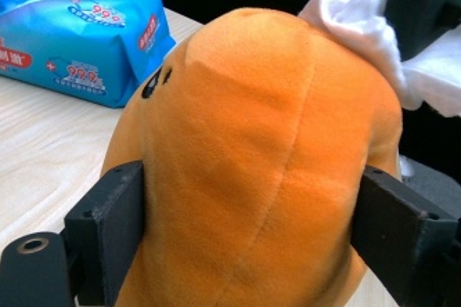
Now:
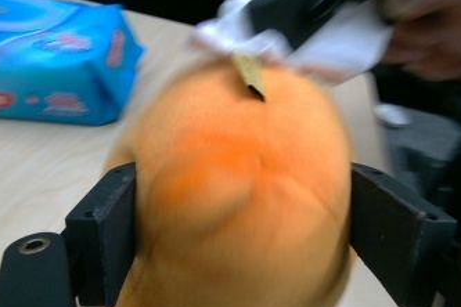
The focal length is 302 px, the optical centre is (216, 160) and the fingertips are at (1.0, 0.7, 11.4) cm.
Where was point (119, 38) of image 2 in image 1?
[154, 24]
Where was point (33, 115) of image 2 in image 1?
[50, 82]
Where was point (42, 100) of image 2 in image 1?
[62, 68]
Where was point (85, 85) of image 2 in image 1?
[111, 60]
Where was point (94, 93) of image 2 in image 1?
[118, 71]
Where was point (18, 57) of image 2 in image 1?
[48, 18]
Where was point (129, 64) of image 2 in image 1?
[159, 53]
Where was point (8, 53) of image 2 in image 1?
[40, 12]
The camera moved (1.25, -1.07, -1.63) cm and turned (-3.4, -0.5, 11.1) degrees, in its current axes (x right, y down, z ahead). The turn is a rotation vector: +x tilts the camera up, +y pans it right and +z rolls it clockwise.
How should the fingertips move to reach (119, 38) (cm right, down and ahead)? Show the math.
In image 1: (154, 24)
Lens distortion: small
Without the rotation = (154, 24) rotated by (3.4, 0.5, -11.1) degrees = (128, 17)
Shift in y = 17 - 38 = -21 px
Pixels from centre = 17 - 160 = -143 px
Depth = (focal length × move down - pixels from centre × move ahead) / shift = (302 × (-1.07) - (-143) × (-1.63)) / (-21) = (-323.14 - 233.09) / (-21) = -556.23 / (-21) = 26.5 cm
Right of the camera ≈ -8.5 cm
Down from the camera ≈ -10.9 cm
From the fingertips = (right, down, depth) - fingertips = (-8.5, -10.9, 26.5) - (1.0, 0.7, 11.4) = (-9.5, -11.6, 15.1) cm
Between the fingers? no
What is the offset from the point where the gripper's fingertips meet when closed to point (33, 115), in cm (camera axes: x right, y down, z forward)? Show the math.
In image 1: (50, 82)
Lens distortion: small
Without the rotation = (50, 82) rotated by (3.4, 0.5, -11.1) degrees = (37, 97)
Shift in y = 97 - 115 = -18 px
Pixels from centre = 97 - 160 = -63 px
Depth = (focal length × move down - pixels from centre × move ahead) / shift = (302 × (-1.07) - (-63) × (-1.63)) / (-18) = (-323.14 - 102.69) / (-18) = -425.83 / (-18) = 23.7 cm
Right of the camera = (x - centre x) × depth / focal length = (33 - 216) × 23.7 / 302 = -14.4 cm
Down from the camera = (y - centre y) × depth / focal length = (115 - 160) × 23.7 / 302 = -3.5 cm
From the fingertips = (right, down, depth) - fingertips = (-14.4, -3.5, 23.7) - (1.0, 0.7, 11.4) = (-15.4, -4.2, 12.3) cm
Between the fingers? no
